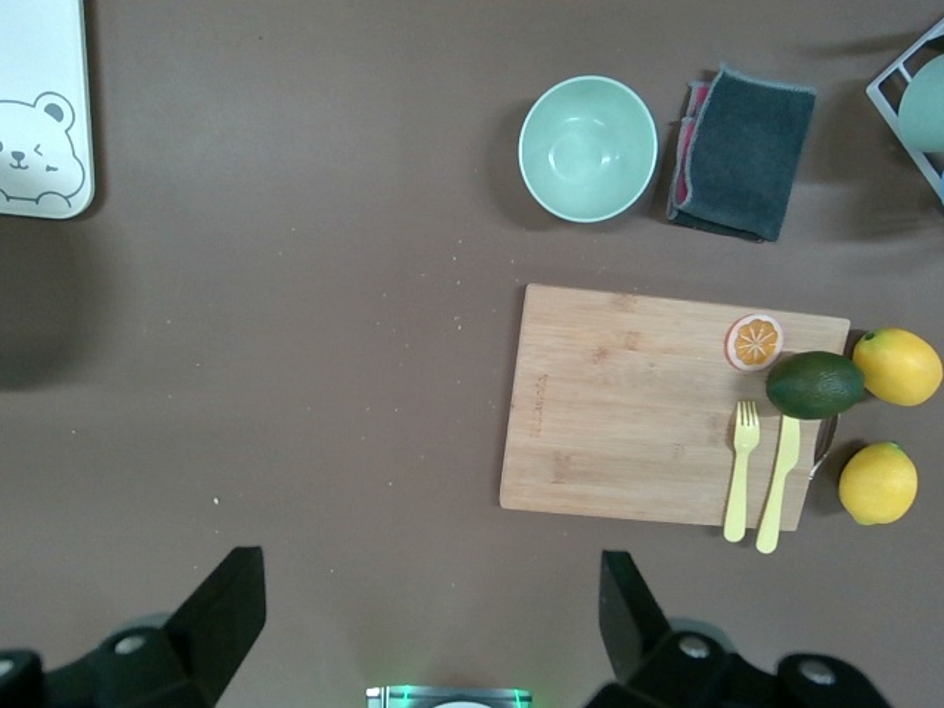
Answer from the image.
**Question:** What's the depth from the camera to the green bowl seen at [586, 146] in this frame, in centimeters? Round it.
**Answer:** I'd estimate 52 cm.

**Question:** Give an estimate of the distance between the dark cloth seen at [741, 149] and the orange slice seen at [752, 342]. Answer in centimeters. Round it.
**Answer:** The distance is about 19 cm.

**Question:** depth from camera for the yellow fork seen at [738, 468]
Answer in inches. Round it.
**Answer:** I'd say 23 in.

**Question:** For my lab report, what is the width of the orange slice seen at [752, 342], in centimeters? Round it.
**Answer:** Close to 6 cm.

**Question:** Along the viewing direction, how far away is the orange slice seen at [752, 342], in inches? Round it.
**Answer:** Roughly 22 in.

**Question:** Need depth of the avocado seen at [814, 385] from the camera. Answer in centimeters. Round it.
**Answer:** I'd estimate 52 cm.

